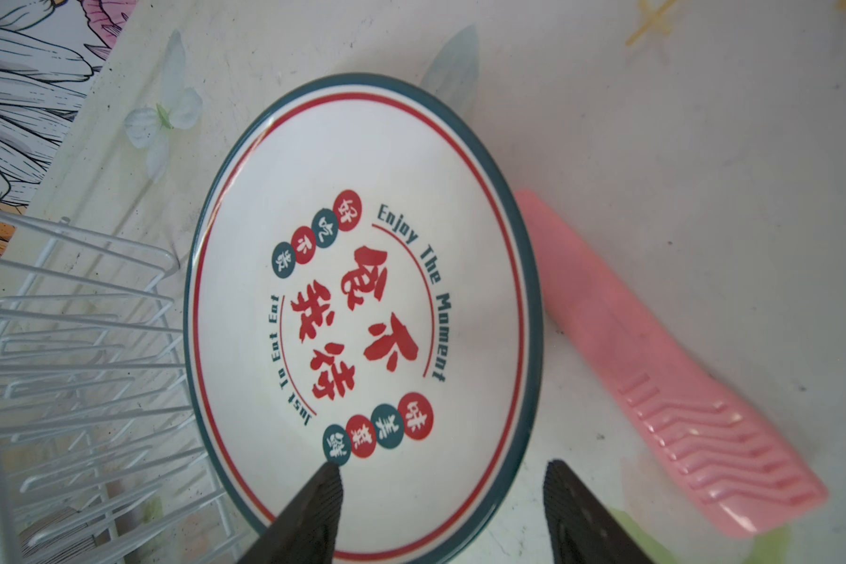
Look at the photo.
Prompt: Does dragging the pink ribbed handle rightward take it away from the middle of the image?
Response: Yes

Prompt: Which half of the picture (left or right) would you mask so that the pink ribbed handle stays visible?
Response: Left

